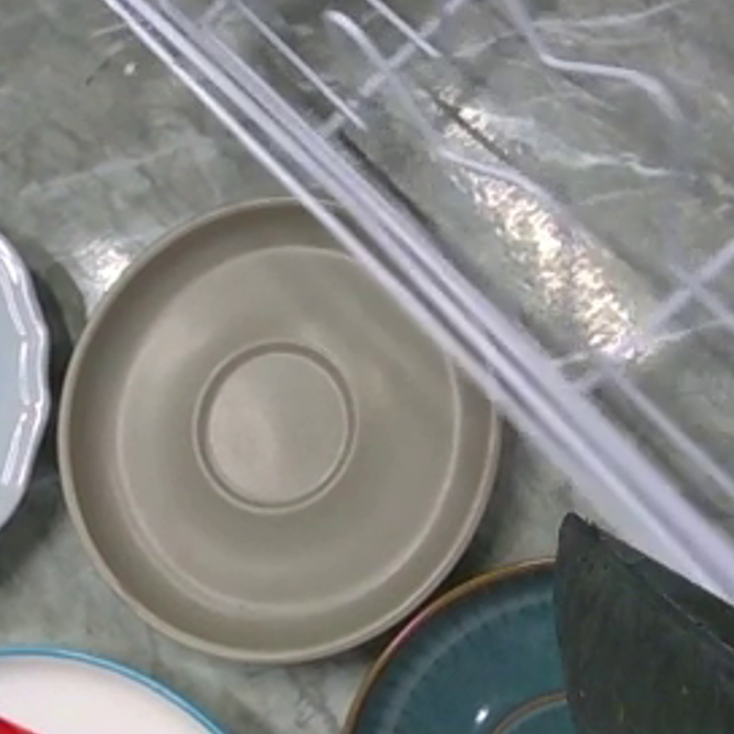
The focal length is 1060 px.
The span of the taupe plate from edge to edge is 0.141 meters.
The dish rack has a depth from the camera of 0.308 meters.
In camera coordinates, the taupe plate has a depth of 0.332 meters.
